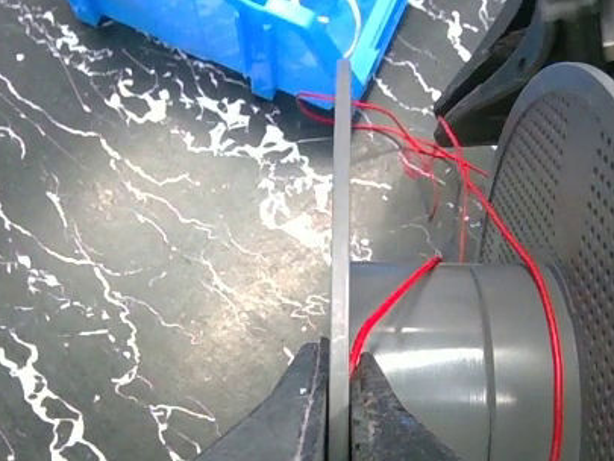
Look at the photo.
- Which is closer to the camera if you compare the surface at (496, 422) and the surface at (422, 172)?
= surface at (496, 422)
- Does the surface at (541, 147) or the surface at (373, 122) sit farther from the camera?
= surface at (373, 122)
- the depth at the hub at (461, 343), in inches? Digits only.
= 6.6
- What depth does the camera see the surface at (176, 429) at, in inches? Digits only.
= 16.1
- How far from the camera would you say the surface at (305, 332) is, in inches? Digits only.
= 16.9
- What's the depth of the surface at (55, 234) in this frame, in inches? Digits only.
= 17.4
